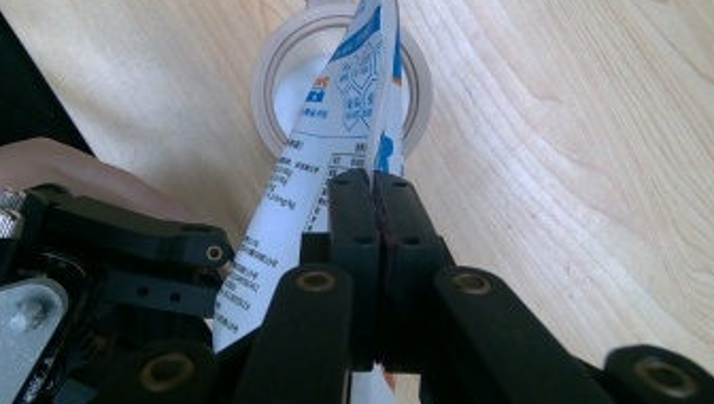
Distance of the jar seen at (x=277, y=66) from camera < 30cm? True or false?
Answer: true
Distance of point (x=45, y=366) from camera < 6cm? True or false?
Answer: false
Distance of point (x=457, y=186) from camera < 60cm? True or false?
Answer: true
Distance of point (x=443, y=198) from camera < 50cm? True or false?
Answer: true
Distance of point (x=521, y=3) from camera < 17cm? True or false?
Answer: false
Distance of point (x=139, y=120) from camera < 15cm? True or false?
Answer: false
